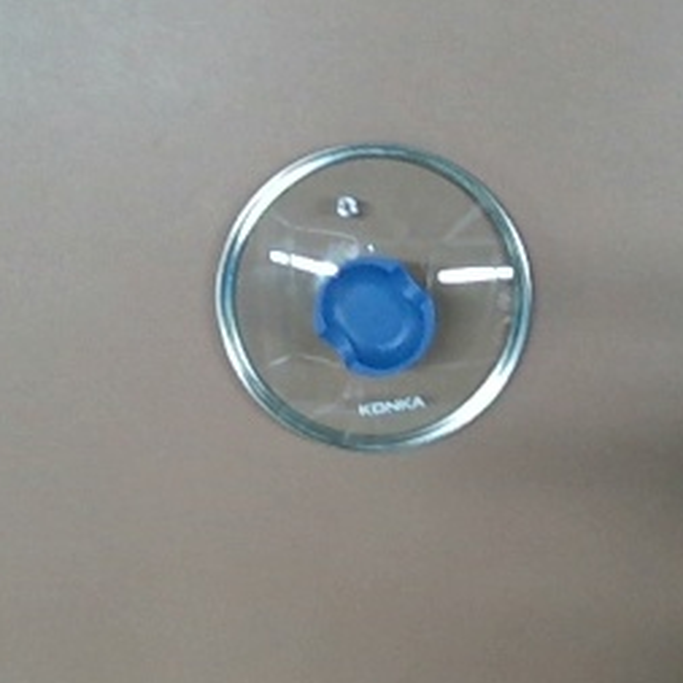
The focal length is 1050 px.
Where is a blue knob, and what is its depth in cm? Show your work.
Pixel: (371, 306)
Edge pixels: (337, 273), (418, 363)
Apparent size = sqrt((418 - 337)^2 + (363 - 273)^2) = 121 px
Physical size: about 6.1 cm
Distance = focal length * physical size / apparent size = 1050 * 6.1 / 121 = 52.9 cm
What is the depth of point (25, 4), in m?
0.55
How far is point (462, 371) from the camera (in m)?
0.59
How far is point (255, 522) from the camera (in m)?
0.61
